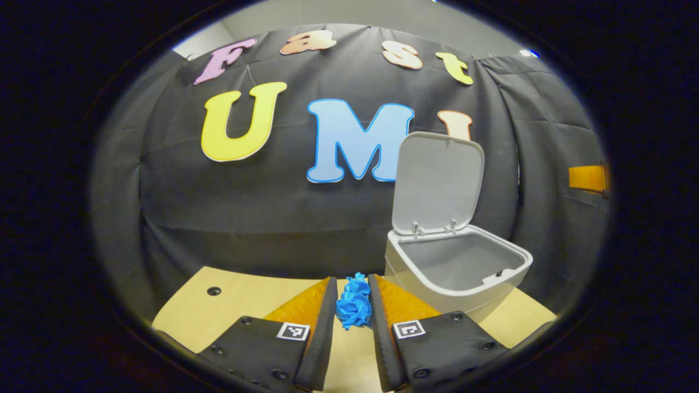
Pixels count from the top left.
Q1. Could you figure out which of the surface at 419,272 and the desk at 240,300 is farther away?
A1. The desk at 240,300

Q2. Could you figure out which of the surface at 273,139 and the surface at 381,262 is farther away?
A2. The surface at 381,262

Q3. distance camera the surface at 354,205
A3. Around 638 millimeters

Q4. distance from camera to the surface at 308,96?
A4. Around 549 millimeters

